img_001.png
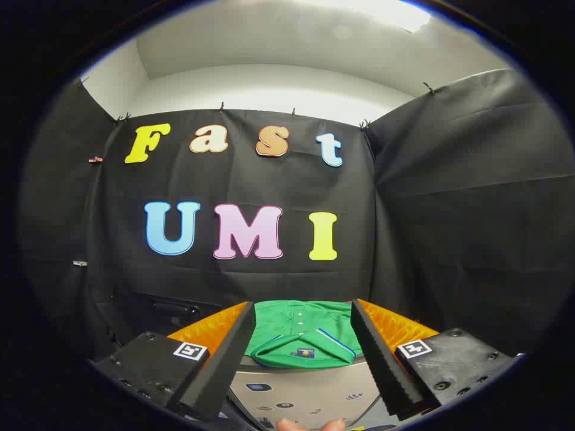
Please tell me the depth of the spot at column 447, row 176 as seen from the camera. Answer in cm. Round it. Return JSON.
{"result_cm": 59}
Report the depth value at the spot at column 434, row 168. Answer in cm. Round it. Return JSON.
{"result_cm": 65}
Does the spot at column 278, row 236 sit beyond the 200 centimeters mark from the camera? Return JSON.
{"result": false}
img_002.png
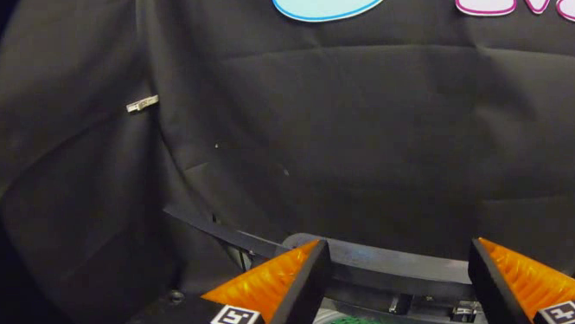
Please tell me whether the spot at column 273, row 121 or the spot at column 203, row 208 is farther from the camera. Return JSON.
{"result": "spot at column 203, row 208"}
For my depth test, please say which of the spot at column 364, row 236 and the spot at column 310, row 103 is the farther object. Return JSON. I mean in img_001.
{"result": "spot at column 310, row 103"}
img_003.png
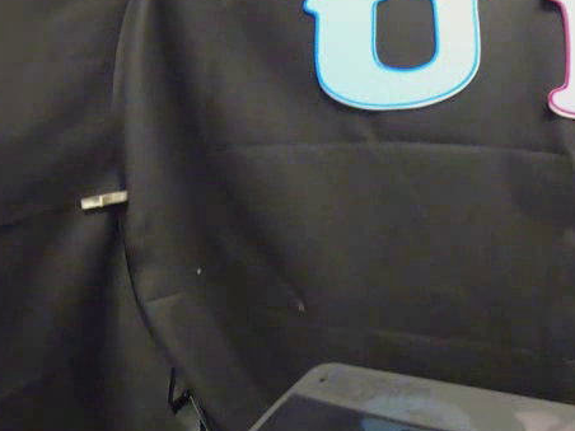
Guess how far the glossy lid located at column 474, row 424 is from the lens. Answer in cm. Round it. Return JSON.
{"result_cm": 30}
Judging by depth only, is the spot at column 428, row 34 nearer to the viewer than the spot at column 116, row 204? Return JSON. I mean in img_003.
{"result": true}
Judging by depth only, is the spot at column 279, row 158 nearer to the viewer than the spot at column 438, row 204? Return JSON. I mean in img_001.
{"result": false}
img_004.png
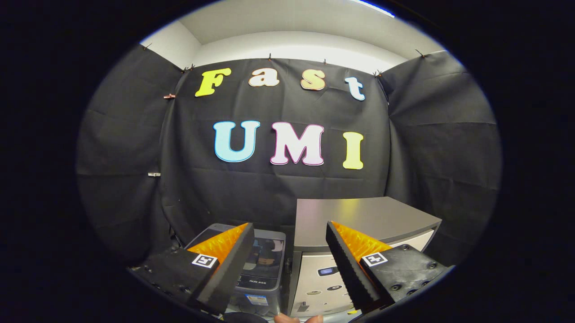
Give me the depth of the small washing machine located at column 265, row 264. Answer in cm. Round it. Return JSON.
{"result_cm": 38}
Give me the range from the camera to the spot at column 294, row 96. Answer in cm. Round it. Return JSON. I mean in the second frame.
{"result_cm": 64}
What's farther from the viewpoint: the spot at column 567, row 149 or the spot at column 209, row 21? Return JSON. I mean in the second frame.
{"result": "spot at column 209, row 21"}
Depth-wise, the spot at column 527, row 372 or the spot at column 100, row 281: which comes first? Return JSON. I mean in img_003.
{"result": "spot at column 527, row 372"}
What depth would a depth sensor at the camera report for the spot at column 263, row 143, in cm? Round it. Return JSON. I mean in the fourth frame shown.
{"result_cm": 93}
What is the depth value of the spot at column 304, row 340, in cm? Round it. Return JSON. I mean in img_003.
{"result_cm": 82}
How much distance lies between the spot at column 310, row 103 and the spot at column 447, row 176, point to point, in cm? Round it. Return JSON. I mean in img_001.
{"result_cm": 115}
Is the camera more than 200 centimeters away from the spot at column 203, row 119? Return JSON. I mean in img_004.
{"result": false}
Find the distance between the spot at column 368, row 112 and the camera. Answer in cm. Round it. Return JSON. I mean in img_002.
{"result_cm": 57}
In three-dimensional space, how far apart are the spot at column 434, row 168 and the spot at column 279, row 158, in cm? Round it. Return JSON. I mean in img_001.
{"result_cm": 82}
